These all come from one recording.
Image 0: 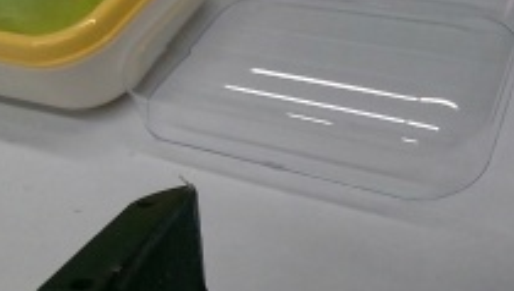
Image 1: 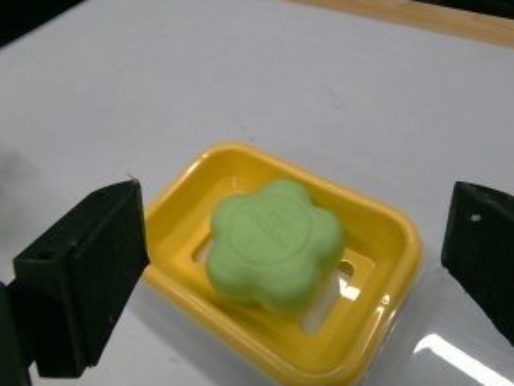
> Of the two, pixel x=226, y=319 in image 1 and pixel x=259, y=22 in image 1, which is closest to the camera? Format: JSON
{"result": "pixel x=226, y=319 in image 1"}
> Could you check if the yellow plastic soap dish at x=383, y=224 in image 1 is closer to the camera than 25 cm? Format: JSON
{"result": true}
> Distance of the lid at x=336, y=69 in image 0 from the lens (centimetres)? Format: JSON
{"result_cm": 20.5}
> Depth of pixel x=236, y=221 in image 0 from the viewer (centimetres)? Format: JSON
{"result_cm": 16.9}
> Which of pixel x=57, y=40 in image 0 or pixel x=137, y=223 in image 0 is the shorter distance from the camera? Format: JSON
{"result": "pixel x=137, y=223 in image 0"}
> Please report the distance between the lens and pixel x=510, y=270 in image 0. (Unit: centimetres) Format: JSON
{"result_cm": 13.4}
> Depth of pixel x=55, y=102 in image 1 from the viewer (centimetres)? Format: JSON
{"result_cm": 34.6}
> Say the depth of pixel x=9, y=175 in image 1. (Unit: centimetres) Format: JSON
{"result_cm": 29.4}
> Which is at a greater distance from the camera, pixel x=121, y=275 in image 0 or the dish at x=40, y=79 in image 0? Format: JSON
{"result": "dish at x=40, y=79 in image 0"}
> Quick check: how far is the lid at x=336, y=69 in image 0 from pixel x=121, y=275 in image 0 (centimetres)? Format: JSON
{"result_cm": 15.0}
